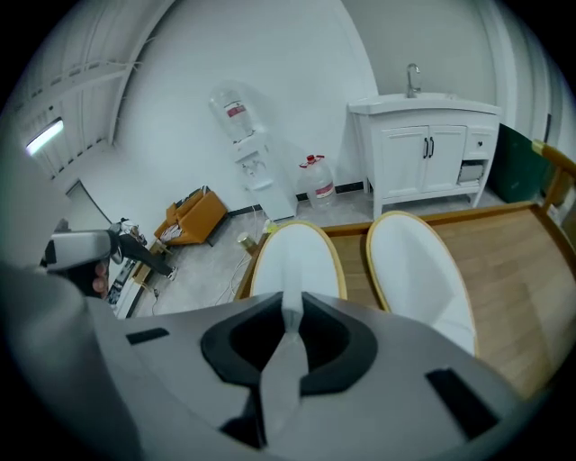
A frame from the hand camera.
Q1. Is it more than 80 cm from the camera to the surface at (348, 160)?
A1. yes

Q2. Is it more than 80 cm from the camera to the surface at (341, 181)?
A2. yes

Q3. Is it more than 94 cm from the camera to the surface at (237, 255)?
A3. yes

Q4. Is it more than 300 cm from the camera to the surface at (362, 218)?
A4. no

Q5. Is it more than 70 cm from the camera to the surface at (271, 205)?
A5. yes

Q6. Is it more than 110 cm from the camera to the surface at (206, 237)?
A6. yes

